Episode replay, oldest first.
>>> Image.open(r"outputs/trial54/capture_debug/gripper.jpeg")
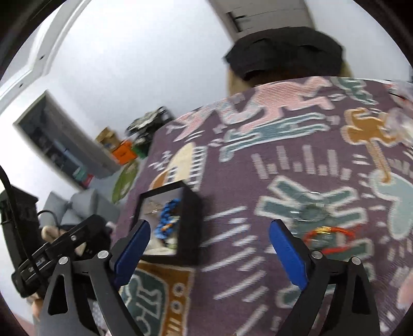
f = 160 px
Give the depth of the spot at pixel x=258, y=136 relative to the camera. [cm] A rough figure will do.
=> 30 cm
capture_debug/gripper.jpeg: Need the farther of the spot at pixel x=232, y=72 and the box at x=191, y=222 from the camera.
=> The spot at pixel x=232, y=72
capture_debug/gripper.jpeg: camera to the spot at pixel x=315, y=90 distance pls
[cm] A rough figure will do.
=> 28 cm
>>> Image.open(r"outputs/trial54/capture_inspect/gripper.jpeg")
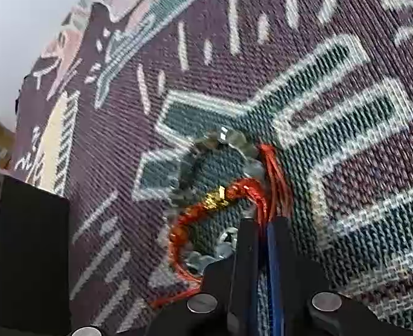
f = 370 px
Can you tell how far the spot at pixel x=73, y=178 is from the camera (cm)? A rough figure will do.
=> 30 cm
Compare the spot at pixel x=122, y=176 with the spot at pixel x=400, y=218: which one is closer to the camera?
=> The spot at pixel x=400, y=218
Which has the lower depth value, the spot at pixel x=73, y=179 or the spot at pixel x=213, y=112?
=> The spot at pixel x=213, y=112
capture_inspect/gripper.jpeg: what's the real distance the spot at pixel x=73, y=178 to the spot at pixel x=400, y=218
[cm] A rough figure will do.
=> 26 cm
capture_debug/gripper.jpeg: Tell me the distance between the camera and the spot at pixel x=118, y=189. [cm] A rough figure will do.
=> 210 cm
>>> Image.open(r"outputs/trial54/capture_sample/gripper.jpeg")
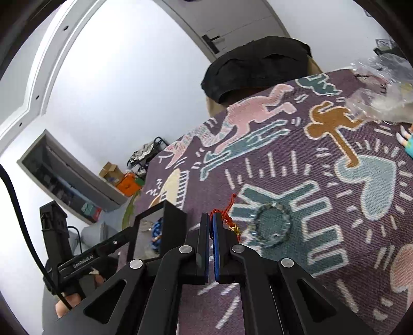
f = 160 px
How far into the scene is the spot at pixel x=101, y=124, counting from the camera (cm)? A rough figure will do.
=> 173 cm
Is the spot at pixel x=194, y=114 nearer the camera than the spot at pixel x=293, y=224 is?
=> No
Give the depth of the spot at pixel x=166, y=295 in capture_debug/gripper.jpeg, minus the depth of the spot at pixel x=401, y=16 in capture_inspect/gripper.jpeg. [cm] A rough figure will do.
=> 6 cm
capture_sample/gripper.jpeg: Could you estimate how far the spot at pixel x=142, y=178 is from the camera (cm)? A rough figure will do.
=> 217 cm
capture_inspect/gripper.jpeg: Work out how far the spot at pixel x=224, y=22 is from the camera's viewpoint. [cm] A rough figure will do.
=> 22 cm
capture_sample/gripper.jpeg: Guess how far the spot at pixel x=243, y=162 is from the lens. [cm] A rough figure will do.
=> 31 cm
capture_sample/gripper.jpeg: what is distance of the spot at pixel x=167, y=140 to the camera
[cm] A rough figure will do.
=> 197 cm
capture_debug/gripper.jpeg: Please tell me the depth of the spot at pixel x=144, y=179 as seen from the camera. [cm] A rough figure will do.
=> 40 cm
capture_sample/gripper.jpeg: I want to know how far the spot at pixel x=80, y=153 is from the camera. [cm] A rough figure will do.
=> 199 cm
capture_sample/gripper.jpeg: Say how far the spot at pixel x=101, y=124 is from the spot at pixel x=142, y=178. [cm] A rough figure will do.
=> 101 cm
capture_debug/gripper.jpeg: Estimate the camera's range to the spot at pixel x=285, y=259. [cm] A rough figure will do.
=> 8 cm
